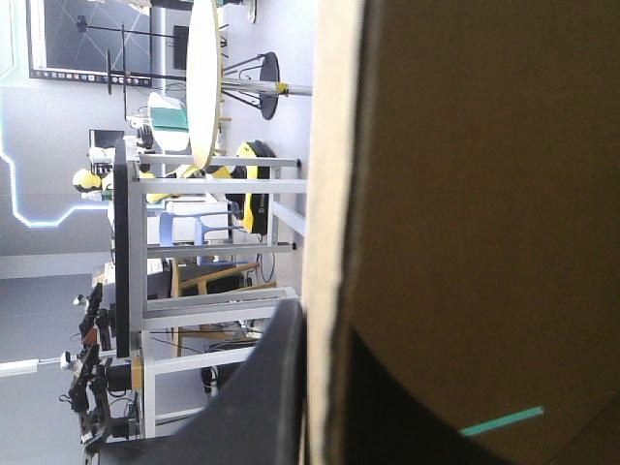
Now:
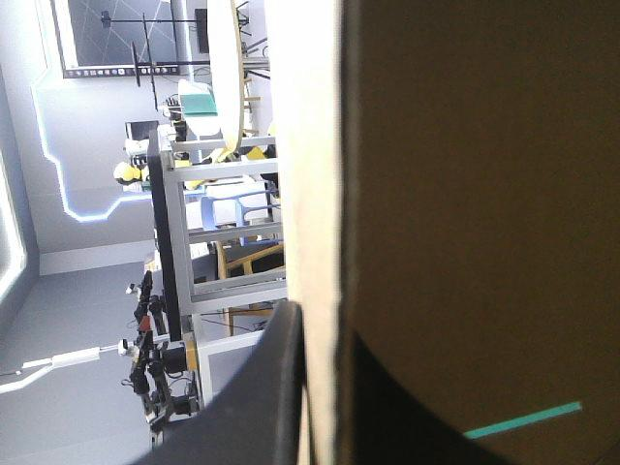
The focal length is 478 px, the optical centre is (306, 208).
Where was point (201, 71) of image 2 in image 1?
[173, 86]
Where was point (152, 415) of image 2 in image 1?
[89, 435]
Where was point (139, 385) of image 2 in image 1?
[77, 402]
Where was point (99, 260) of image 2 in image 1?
[45, 268]
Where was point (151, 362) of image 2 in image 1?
[94, 378]
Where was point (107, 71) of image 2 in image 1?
[76, 75]
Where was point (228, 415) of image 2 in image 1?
on the gripper
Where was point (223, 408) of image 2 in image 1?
on the gripper
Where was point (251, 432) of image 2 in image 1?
on the gripper
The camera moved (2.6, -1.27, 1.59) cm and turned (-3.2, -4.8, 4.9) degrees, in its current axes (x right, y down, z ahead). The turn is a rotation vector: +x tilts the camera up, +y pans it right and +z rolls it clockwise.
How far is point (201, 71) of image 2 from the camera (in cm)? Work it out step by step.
Same point in image 1: (173, 86)
Lens distortion: small
With the camera's turn undone = (173, 86) rotated by (3.2, 4.8, -4.9) degrees = (203, 70)
Disparity in x = 203 − 201 = 2 px, too small to triangulate
Depth by eye ≈ 587.9 cm
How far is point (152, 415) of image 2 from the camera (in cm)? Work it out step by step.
Same point in image 1: (89, 435)
Lens distortion: small
With the camera's turn undone = (89, 435) rotated by (3.2, 4.8, -4.9) degrees = (158, 412)
Disparity in x = 158 − 152 = 6 px, too small to triangulate
Depth by eye ≈ 279.9 cm
